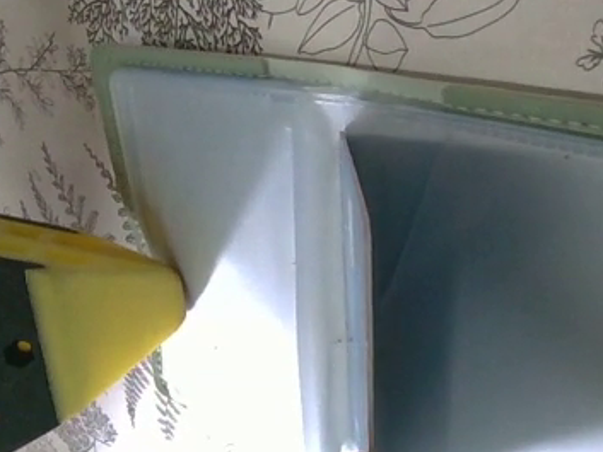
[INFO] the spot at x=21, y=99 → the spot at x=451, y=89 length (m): 0.168
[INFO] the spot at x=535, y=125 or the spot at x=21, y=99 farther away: spot at x=21, y=99
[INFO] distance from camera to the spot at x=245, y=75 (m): 0.145
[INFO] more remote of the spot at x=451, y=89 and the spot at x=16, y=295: spot at x=16, y=295
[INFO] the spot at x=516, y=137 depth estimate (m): 0.102
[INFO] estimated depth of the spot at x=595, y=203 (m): 0.095
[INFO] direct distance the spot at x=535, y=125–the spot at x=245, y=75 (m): 0.068
